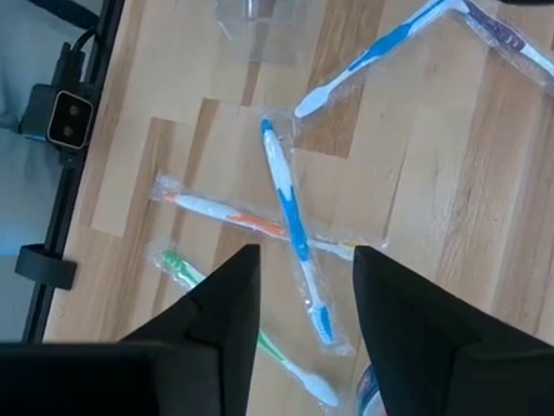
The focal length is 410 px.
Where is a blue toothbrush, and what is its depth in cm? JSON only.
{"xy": [278, 164], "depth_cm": 32.9}
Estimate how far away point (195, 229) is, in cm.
35.1
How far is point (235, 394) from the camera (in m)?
0.074
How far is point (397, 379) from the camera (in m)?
0.078
